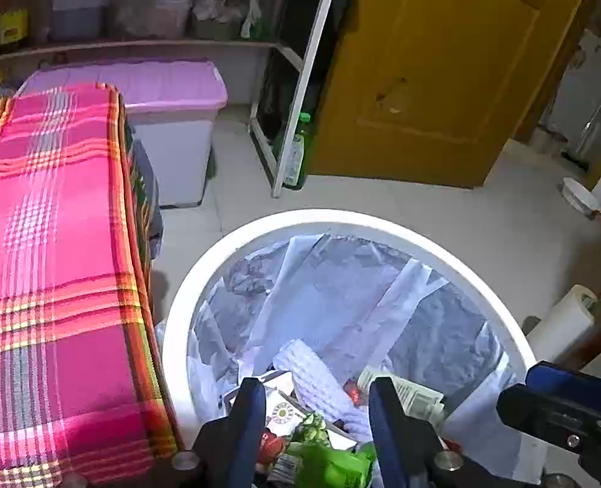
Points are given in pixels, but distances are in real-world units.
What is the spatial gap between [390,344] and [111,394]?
25.8 centimetres

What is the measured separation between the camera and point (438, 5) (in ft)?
3.009

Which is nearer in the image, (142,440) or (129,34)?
(142,440)

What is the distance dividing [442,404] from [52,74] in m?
1.128

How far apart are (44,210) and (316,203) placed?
99.2 centimetres

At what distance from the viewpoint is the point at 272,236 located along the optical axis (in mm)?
257

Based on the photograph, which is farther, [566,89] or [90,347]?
[566,89]

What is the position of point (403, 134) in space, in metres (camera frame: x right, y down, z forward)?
(0.346, -0.380, 1.234)

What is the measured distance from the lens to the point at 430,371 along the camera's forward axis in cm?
31.3

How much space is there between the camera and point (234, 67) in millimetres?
1232

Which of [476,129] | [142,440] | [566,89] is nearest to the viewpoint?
[142,440]

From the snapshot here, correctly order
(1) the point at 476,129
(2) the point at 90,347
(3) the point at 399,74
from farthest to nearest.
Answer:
(1) the point at 476,129, (3) the point at 399,74, (2) the point at 90,347

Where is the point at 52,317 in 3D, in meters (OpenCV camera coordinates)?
(-0.111, 0.029, 0.141)

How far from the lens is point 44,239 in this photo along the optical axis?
0.172 m

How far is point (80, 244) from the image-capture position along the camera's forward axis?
0.175 metres

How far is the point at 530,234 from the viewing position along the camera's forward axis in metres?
1.396

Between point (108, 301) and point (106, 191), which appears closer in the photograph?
point (108, 301)

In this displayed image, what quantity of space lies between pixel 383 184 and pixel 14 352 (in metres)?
1.307

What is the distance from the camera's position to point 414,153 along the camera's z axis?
1.301 m

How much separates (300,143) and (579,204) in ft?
5.791

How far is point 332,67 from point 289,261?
913 millimetres

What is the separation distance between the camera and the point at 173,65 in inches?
36.58

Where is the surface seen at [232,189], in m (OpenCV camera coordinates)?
(-0.203, -0.166, 1.123)
